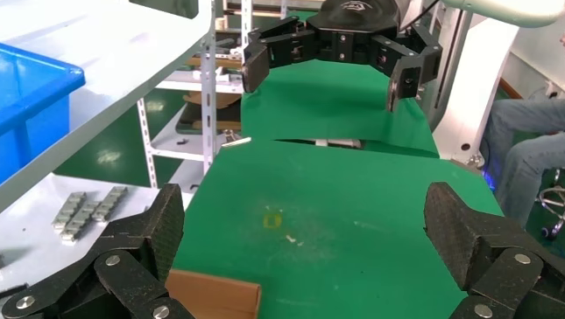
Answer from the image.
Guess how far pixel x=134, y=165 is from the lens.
The camera sees pixel x=134, y=165 at a depth of 85.6 inches.
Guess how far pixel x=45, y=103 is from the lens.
The camera sees pixel x=45, y=103 at a depth of 12.3 inches.
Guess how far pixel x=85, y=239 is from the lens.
The camera sees pixel x=85, y=239 at a depth of 30.9 inches.
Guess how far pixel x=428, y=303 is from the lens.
The camera sees pixel x=428, y=303 at a depth of 21.9 inches.
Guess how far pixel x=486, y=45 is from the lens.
The camera sees pixel x=486, y=45 at a depth of 66.2 inches.
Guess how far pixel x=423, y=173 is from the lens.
The camera sees pixel x=423, y=173 at a depth of 33.6 inches.
